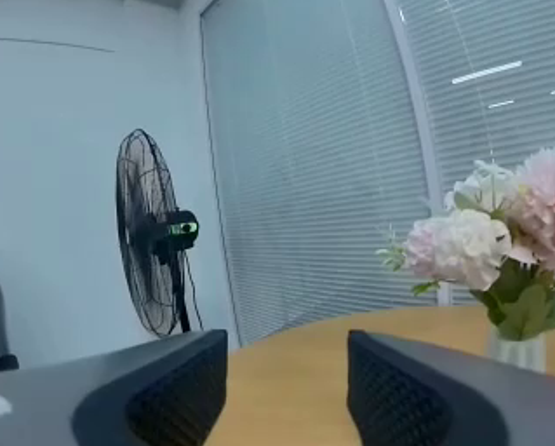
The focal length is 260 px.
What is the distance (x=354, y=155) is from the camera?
0.90 m

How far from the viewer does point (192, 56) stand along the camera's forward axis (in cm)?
154.1

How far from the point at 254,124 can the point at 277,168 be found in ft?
0.88

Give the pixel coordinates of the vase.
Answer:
(517, 354)

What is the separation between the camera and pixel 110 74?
4.334ft

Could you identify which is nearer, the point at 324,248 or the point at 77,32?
the point at 324,248

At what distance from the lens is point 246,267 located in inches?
55.64

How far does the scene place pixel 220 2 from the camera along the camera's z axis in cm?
131.2

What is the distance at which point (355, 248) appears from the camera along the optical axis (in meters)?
0.94

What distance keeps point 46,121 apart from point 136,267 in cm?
95.9

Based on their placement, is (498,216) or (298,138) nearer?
(498,216)

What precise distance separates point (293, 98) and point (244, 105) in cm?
32.8

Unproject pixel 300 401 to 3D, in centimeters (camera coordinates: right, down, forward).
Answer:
(3.9, 31.7, 42.5)

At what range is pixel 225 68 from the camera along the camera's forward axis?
1.34m

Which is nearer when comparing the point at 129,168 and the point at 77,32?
the point at 129,168

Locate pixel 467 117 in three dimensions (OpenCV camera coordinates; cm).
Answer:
(54.8, -29.5, 62.5)

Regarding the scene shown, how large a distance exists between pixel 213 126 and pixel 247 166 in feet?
1.34

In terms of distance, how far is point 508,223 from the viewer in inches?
5.27
